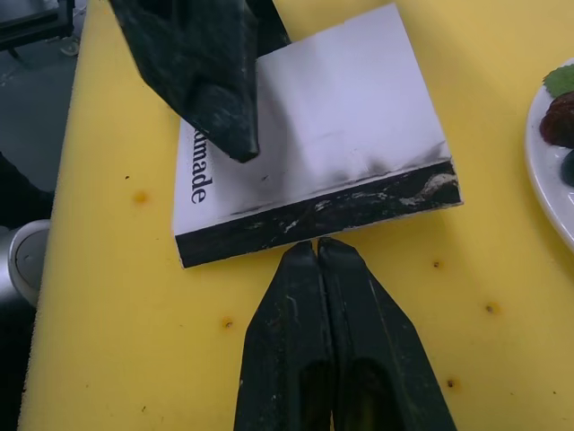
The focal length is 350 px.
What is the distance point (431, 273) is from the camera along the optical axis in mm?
104

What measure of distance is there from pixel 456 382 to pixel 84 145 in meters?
0.162

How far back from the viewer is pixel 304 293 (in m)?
0.069

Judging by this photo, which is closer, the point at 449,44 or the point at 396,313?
the point at 396,313

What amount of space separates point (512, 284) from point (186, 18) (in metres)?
0.109

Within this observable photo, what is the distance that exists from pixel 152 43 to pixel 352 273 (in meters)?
0.065

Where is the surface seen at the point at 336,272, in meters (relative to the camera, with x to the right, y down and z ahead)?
(0.010, 0.012, 0.075)

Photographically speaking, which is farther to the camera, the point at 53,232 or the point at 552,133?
the point at 53,232

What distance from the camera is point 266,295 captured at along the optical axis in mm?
74

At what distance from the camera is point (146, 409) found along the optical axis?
9.7cm

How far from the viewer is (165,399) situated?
0.320 ft

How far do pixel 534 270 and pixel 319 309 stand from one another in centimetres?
7.6

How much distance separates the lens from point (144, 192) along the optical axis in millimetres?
132

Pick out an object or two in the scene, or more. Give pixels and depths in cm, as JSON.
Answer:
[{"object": "matchbox", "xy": [309, 153], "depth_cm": 10.9}, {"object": "black striking strip", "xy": [323, 213], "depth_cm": 9.9}]

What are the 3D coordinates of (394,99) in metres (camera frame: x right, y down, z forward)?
(0.032, -0.035, 0.105)

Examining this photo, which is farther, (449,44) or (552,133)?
(449,44)

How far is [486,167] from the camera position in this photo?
0.388 ft

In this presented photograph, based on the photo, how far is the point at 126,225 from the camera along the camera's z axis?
4.97 inches
